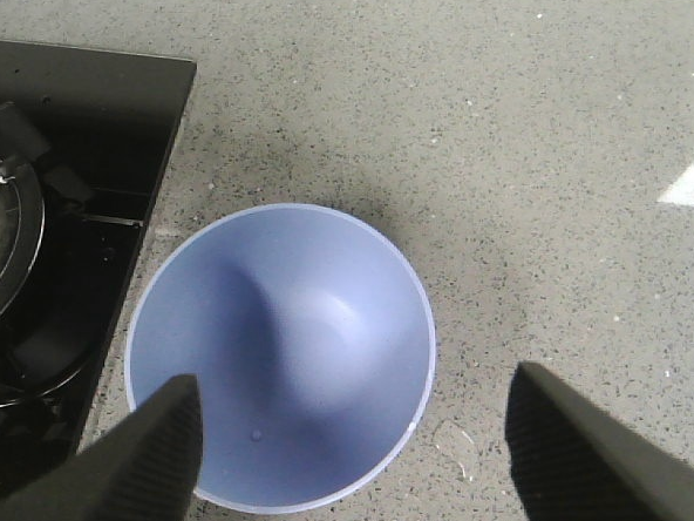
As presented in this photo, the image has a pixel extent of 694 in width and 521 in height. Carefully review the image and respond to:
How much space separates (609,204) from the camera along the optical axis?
374mm

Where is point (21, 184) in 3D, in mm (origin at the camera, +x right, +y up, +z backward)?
(-213, 50, -384)

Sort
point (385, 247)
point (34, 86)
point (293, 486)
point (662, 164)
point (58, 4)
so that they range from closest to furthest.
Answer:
point (293, 486)
point (385, 247)
point (662, 164)
point (34, 86)
point (58, 4)

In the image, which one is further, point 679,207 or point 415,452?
point 679,207

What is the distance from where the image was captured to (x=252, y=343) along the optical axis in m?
0.340

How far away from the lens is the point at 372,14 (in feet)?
1.453

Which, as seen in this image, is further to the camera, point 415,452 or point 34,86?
point 34,86

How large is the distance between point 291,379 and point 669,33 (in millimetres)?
371

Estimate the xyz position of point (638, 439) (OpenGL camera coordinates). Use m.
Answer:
(0.043, -0.026, -0.084)

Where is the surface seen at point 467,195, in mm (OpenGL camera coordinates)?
(80, 43, -381)

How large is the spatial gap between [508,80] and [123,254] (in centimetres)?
29.2

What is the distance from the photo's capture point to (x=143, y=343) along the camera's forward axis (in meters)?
0.286

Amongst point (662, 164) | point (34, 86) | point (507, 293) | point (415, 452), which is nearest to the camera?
point (415, 452)

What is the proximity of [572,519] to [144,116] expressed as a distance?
1.296 ft

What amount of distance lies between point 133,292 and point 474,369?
0.713ft

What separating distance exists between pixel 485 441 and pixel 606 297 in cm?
11.6

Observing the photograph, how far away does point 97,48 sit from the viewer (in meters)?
0.442

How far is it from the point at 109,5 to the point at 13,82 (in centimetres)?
9.6

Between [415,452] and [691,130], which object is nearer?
[415,452]

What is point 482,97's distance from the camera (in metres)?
0.409

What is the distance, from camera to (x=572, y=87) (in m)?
0.409

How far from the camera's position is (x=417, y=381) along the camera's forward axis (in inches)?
10.75

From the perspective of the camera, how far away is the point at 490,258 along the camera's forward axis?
1.193 feet
